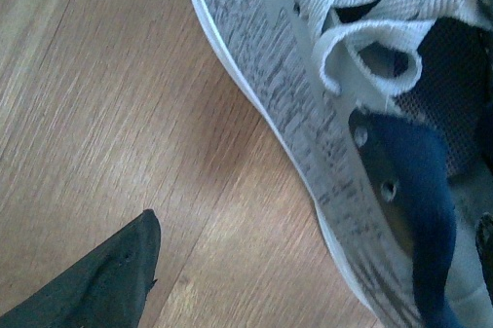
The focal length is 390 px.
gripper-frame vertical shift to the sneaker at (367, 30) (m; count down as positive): -0.05
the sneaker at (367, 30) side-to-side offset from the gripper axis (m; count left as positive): -0.01
